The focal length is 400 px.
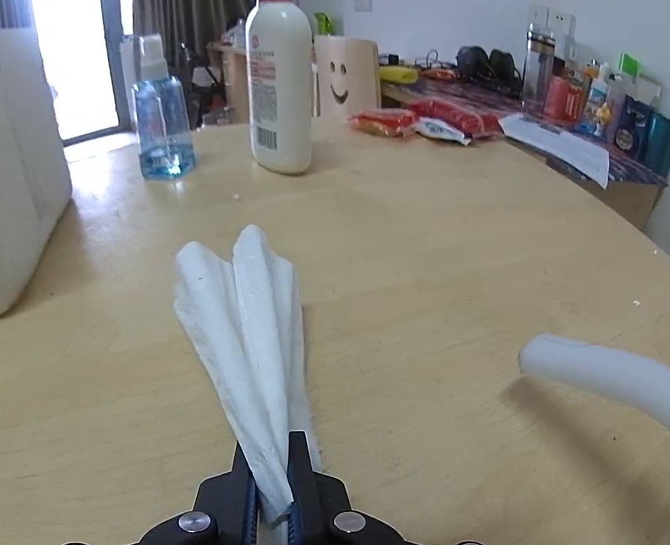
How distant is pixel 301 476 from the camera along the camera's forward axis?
0.09 m

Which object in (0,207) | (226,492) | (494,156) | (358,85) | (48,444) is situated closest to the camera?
(226,492)

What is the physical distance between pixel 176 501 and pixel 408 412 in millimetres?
92

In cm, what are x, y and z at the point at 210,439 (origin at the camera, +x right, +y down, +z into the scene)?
(-4.4, 5.9, 12.8)

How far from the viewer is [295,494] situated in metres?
0.08

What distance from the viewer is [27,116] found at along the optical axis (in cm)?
21.1

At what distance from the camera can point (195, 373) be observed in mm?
153

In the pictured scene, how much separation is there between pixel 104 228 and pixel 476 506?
27.5 centimetres

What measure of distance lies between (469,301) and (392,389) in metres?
0.08

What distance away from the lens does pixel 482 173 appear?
381mm

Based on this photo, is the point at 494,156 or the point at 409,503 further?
the point at 494,156

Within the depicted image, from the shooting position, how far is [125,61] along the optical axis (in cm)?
278.8

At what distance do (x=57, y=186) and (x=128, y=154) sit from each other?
4.93 inches

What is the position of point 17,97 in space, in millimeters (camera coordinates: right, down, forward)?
(-208, -136, 192)

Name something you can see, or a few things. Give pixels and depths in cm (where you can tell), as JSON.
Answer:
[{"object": "foam tube", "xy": [616, 377]}, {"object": "blue spray bottle", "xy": [163, 118], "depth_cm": 29.7}, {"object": "cluttered desk", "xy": [590, 105]}, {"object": "wooden table", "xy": [461, 254], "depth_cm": 24.5}, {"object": "white folded paper towel", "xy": [251, 318], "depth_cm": 12.2}]

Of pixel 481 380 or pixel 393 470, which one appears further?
pixel 481 380

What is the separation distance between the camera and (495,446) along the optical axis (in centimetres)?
13.6

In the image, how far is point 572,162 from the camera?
0.51m
